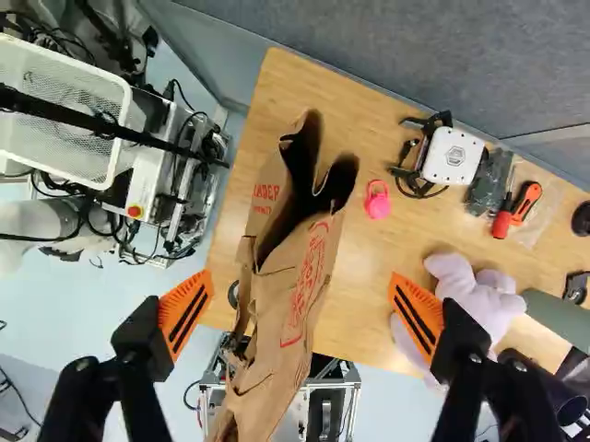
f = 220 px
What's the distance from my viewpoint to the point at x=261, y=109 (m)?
0.427 m.
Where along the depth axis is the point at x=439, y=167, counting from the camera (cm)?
42.3 cm.
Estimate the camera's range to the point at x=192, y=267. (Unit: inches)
46.8 in.
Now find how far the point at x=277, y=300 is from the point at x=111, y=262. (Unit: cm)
137.4 cm.
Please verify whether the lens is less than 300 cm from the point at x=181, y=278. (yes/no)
Yes.
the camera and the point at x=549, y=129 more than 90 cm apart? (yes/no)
No.
